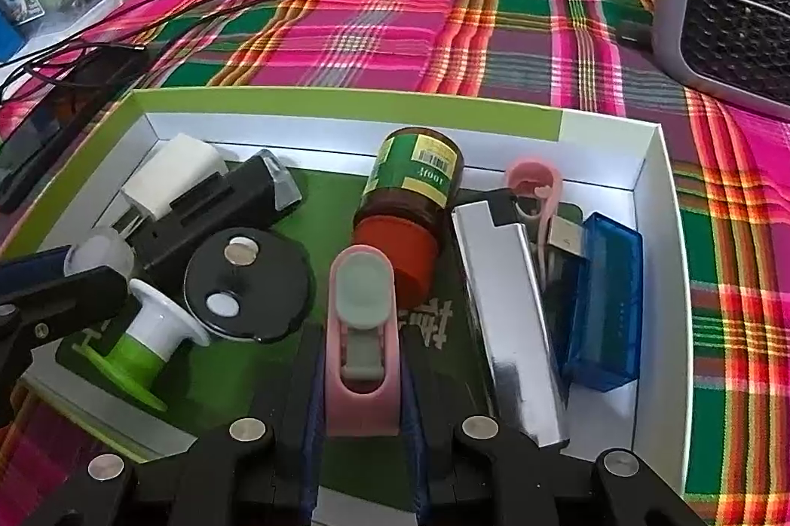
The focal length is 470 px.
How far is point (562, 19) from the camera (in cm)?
25.6
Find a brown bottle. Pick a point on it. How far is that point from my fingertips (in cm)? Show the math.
Where the fingertips would meet: at (360, 350), depth ≈ 12.9 cm
Brown bottle: at (410, 200), depth ≈ 13.9 cm
Forward = object depth − fingertip depth = 13.9 − 12.9 = 1.0 cm
Right of the fingertips ≈ 1.5 cm
Down from the fingertips ≈ -4.3 cm
Total distance = √(forward² + right² + down²) = √(1.0² + 1.5² + (-4.3)²) = 4.7 cm
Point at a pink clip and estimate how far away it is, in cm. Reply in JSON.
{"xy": [361, 343], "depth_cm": 11.0}
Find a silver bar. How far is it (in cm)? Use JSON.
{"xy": [502, 312], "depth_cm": 12.1}
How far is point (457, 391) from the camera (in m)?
0.09
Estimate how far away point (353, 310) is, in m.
0.11
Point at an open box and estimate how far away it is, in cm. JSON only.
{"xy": [653, 200], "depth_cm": 13.4}
